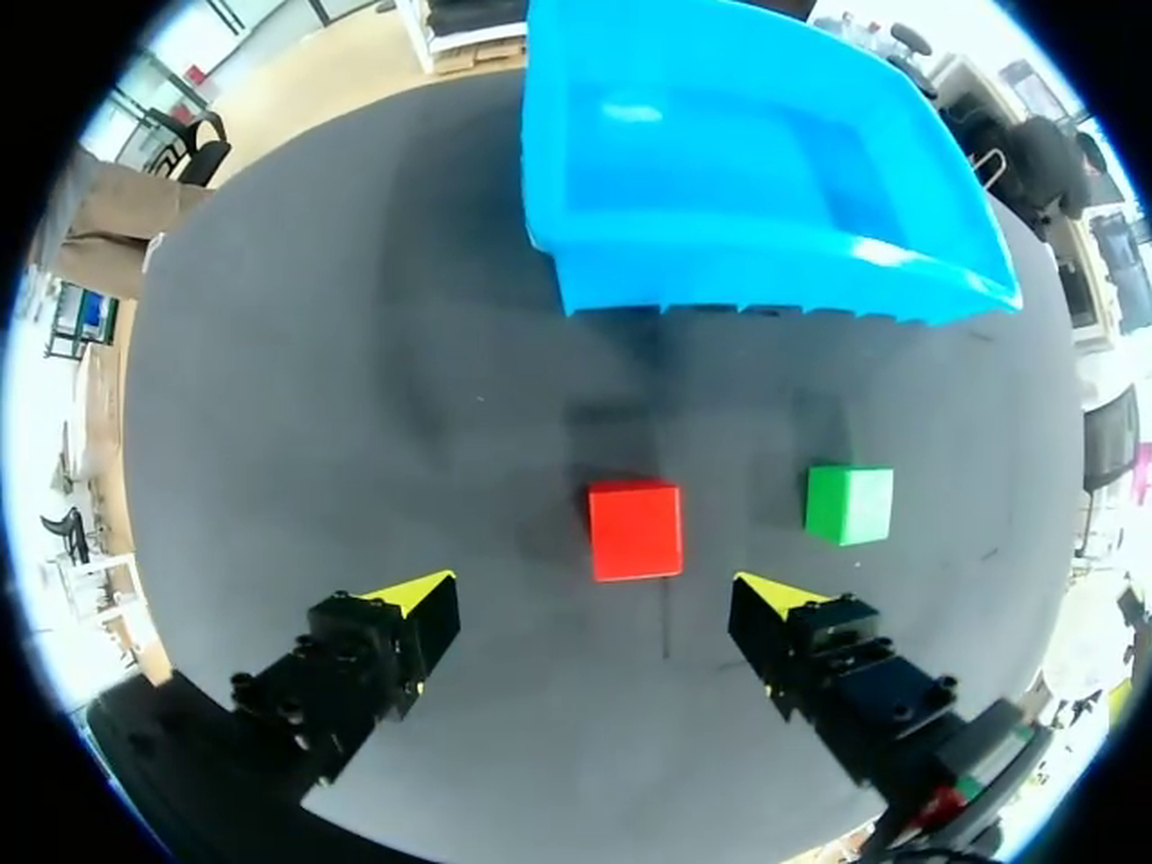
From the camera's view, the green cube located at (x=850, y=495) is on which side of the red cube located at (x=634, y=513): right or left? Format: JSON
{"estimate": "right"}
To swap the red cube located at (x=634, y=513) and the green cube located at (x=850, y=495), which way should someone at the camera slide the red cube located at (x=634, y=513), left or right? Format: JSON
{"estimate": "right"}
